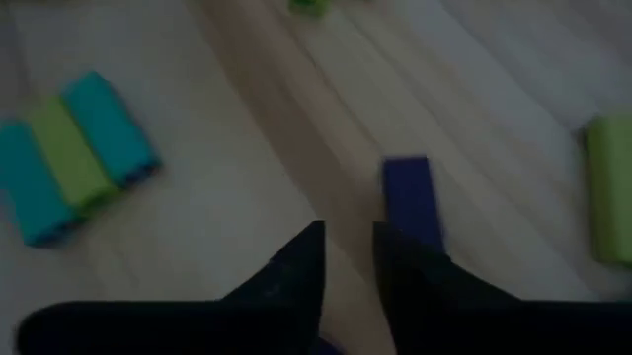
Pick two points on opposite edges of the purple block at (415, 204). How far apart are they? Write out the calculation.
True size ≈ 2.5 cm
Opposite edges: (386, 210), (436, 201)
Size in the image = sqrt((436 - 386)^2 + (210 - 201)^2) = 51 px
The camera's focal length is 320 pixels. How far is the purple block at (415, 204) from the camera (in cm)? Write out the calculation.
Distance from the camera = focal length * true size / size in the image = 320 * 2.5 / 51 = 15.7 cm
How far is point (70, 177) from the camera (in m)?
0.168
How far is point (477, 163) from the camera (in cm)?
17.1
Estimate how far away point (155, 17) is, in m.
0.220
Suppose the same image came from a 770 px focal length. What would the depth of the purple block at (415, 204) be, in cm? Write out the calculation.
Distance from the camera = focal length * true size / size in the image = 770 * 2.5 / 51 = 37.7 cm
